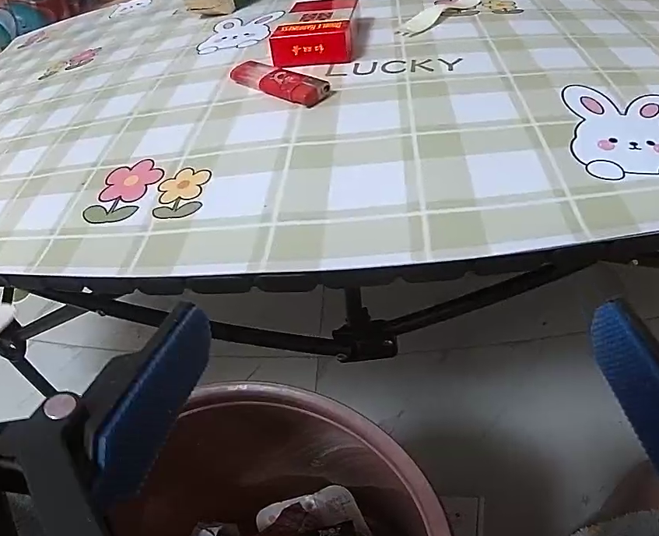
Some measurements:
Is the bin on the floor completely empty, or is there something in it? It isn't empty, as there is some rubbish in it.
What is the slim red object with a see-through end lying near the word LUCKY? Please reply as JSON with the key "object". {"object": "lighter"}
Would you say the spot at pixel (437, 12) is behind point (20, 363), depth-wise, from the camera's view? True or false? False
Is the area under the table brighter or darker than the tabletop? The area under the table is darker than the tabletop.
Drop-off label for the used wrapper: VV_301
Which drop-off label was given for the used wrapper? VV_301
